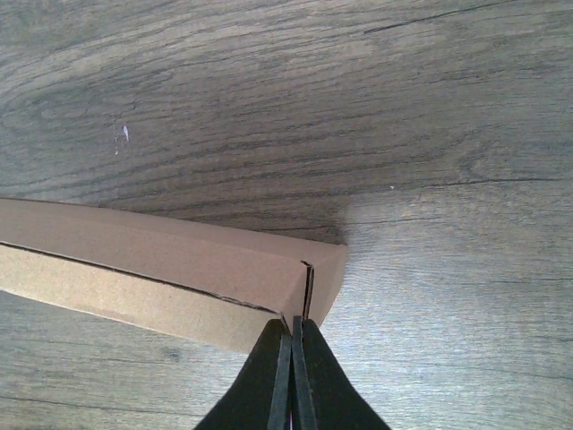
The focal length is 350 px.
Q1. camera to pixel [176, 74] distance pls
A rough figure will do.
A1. About 26cm.

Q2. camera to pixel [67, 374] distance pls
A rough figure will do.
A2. About 29cm.

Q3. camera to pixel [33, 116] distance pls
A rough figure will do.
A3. About 29cm.

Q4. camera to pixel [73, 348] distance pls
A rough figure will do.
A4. About 29cm.

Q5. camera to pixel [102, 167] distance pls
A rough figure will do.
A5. About 28cm.

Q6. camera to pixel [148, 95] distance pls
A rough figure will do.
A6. About 27cm.

